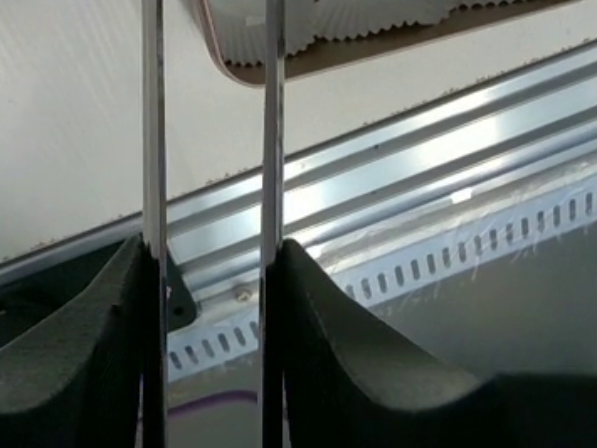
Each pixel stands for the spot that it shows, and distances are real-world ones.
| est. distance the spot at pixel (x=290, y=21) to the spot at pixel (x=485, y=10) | 92 mm. |
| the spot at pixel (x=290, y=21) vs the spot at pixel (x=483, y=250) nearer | The spot at pixel (x=290, y=21). |
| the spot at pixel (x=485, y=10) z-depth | 312 mm. |
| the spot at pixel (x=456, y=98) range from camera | 378 mm. |
